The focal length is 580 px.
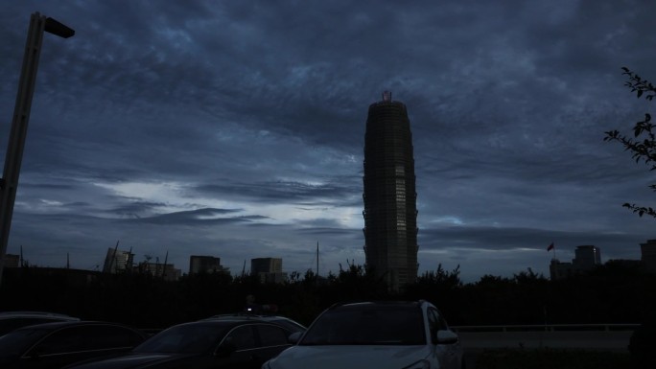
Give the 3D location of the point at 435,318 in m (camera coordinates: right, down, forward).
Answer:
(1.56, 1.94, 8.41)

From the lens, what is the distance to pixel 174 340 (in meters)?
9.07

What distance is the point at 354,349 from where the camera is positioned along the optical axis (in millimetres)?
6539

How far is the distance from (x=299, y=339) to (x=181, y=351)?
2.29 meters

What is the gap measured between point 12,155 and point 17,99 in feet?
3.47

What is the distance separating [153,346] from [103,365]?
56.9 inches

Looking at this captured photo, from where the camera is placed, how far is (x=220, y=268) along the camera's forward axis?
5950 cm

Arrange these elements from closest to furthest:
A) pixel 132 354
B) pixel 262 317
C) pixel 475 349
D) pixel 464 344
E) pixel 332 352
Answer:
pixel 332 352 < pixel 132 354 < pixel 262 317 < pixel 475 349 < pixel 464 344

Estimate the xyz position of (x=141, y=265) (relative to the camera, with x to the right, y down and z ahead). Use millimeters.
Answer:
(-13385, 5849, 41719)

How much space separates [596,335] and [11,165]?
2746 centimetres

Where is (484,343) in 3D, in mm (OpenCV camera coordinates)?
(7800, 7919, 28922)

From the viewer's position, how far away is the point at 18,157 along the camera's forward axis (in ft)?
30.7

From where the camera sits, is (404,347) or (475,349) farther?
(475,349)

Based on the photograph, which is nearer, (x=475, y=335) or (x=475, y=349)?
(x=475, y=349)

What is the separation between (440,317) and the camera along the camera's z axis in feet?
29.7

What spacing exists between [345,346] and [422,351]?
2.92 ft

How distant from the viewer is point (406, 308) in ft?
25.2

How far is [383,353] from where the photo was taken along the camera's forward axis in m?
6.31

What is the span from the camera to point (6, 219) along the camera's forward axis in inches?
351

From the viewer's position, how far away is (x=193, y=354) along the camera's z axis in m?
8.50

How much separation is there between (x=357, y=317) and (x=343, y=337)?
45 centimetres

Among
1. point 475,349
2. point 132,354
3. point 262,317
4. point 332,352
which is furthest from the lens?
point 475,349

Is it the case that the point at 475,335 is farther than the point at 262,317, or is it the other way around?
the point at 475,335
